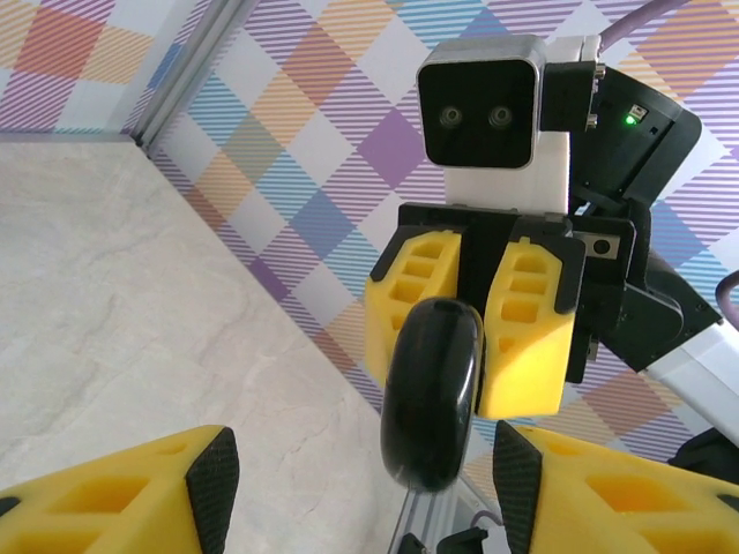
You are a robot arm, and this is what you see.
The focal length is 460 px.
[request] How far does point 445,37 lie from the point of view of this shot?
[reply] Depth: 0.632m.
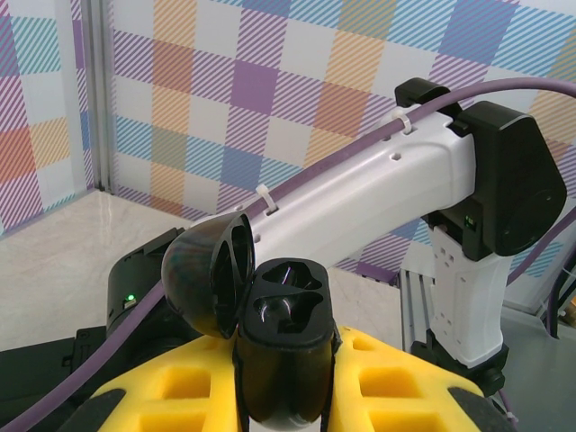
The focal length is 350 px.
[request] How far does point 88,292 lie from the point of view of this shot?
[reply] Depth: 0.549m.
